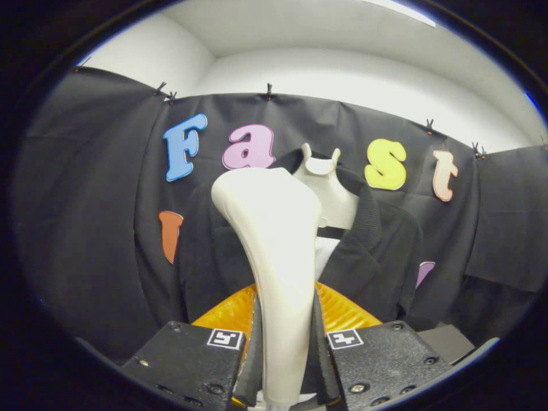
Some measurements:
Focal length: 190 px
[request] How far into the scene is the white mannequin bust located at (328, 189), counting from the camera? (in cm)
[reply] 25.6
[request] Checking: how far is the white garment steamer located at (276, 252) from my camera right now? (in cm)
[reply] 11.2
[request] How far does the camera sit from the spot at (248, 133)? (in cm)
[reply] 76.1
